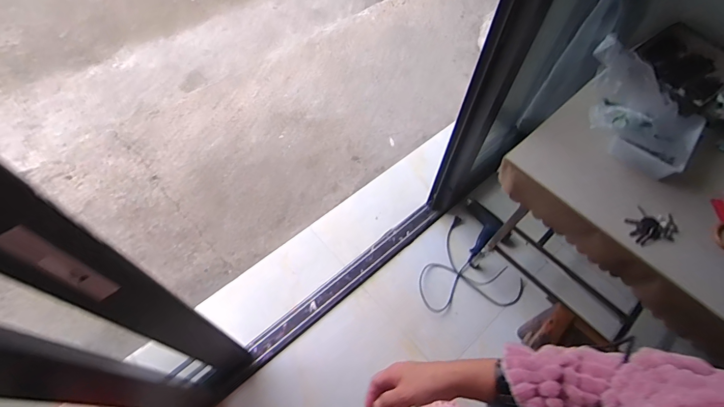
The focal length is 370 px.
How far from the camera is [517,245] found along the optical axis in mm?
1384

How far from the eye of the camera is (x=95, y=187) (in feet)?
5.344

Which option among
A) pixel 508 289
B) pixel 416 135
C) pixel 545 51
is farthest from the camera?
pixel 416 135

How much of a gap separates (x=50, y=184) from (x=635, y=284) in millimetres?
2160

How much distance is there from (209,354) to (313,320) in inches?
16.22

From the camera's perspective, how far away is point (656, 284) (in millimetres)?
863

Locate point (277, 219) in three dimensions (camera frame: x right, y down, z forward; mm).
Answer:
(-372, 70, 1623)

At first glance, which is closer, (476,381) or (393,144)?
(476,381)

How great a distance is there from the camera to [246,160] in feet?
5.797

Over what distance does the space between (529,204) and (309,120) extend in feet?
3.974

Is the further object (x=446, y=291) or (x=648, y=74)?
(x=446, y=291)

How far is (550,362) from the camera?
1.403 ft

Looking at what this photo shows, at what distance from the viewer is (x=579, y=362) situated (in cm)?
41.9

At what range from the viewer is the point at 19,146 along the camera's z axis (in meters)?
1.784

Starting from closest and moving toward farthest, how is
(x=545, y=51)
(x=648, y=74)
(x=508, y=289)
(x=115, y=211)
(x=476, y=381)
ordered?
(x=476, y=381)
(x=648, y=74)
(x=545, y=51)
(x=508, y=289)
(x=115, y=211)

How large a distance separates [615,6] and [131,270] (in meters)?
1.337

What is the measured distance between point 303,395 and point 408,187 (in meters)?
0.919

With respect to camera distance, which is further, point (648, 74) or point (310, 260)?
point (310, 260)

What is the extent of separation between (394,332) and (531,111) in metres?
0.974

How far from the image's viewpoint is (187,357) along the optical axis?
3.101 feet

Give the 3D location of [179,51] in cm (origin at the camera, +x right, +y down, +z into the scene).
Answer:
(-108.4, -90.5, 220.3)

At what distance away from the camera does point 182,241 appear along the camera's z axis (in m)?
1.534

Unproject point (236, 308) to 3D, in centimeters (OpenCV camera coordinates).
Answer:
(-45.9, 38.3, 135.3)
